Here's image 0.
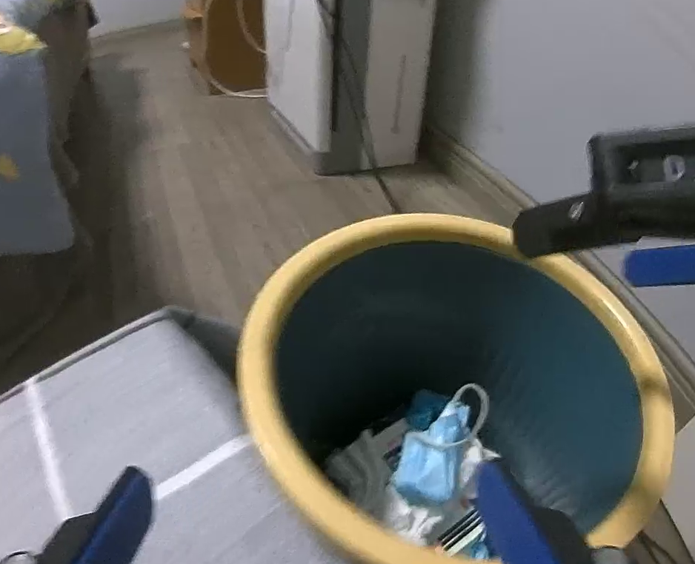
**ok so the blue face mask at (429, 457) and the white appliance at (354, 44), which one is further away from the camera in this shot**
white appliance

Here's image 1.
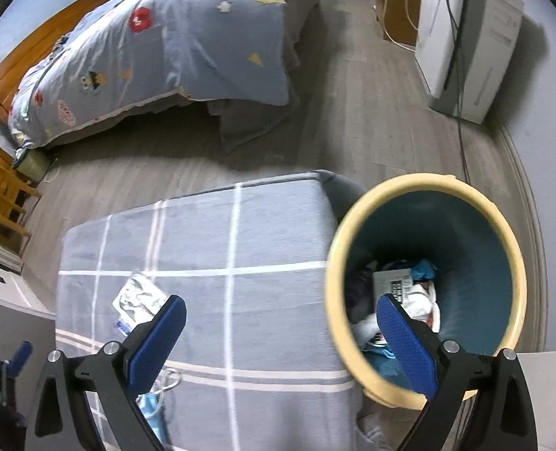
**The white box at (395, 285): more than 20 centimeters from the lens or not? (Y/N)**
Y

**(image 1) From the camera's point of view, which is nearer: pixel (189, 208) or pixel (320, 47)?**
pixel (189, 208)

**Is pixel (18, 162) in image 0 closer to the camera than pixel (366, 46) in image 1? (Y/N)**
Y

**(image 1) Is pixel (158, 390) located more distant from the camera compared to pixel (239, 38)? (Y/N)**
N

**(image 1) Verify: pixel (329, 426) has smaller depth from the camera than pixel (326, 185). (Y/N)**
Y

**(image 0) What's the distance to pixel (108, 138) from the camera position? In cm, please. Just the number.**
108.5

